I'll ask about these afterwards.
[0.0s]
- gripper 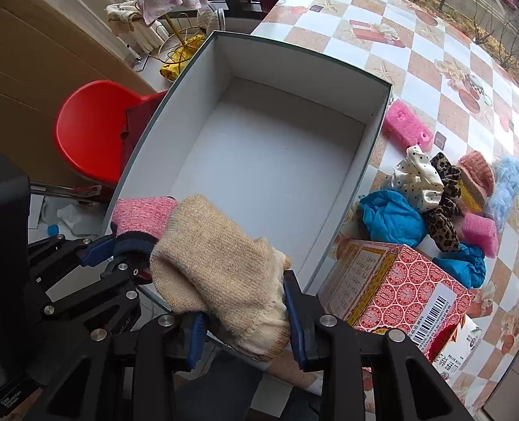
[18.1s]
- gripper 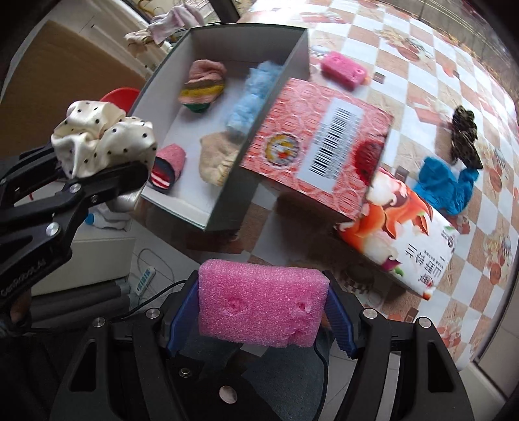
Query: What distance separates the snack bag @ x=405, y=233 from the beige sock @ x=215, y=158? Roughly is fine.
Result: 0.24 m.
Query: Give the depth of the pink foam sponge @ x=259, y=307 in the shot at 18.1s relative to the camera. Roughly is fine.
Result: 0.10 m.
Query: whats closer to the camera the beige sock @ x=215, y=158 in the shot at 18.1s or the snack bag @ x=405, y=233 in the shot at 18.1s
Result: The snack bag.
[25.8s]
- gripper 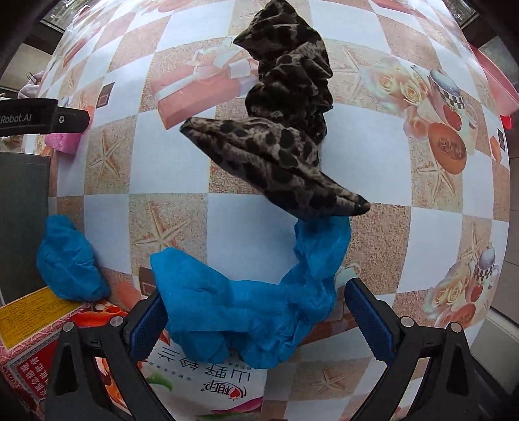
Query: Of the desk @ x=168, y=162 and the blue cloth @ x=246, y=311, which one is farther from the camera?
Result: The desk.
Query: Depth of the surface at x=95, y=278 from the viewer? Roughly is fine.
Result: 0.11 m.
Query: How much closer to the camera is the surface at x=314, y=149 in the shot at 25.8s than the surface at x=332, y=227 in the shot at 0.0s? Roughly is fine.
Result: 0.12 m.
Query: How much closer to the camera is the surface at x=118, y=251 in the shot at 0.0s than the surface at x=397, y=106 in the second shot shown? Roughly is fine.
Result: 0.08 m.
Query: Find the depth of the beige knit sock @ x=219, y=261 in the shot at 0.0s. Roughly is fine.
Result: 0.08 m.
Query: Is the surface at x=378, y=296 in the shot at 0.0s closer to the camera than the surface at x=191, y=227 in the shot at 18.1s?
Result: Yes.
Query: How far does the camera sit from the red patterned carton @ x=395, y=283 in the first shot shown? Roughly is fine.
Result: 0.11 m.
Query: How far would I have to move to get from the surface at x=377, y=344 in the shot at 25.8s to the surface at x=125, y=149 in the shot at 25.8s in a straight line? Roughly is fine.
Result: 0.20 m.
